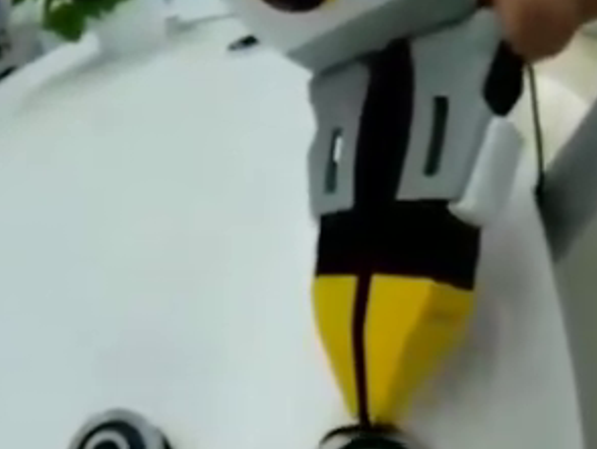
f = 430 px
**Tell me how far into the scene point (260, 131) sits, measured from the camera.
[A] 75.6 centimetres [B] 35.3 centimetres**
[B]

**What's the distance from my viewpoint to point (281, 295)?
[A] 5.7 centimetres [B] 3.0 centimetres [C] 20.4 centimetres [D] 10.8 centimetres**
[C]

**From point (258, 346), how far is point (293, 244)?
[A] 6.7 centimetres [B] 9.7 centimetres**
[A]

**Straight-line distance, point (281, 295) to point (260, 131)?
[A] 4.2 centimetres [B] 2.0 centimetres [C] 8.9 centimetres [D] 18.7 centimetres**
[D]

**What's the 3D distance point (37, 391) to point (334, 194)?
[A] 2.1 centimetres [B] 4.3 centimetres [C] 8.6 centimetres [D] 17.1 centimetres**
[D]

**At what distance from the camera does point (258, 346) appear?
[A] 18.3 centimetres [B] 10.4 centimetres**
[A]

